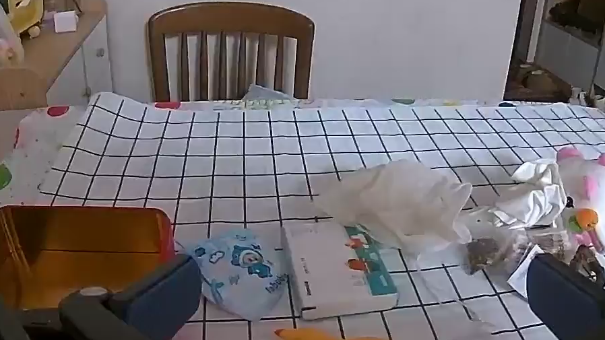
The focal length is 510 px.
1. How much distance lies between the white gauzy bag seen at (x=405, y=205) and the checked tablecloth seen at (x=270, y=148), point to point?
Around 25.5 centimetres.
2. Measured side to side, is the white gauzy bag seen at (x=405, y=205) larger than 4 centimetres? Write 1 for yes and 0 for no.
1
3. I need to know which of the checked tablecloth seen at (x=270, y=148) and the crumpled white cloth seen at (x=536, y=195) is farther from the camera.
The checked tablecloth, by depth.
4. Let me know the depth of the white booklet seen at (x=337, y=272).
Estimated at 43.8 centimetres.
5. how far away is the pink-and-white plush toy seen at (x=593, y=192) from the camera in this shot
50.7 centimetres, roughly.
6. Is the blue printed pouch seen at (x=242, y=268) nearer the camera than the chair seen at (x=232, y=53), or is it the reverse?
The blue printed pouch, it seems.
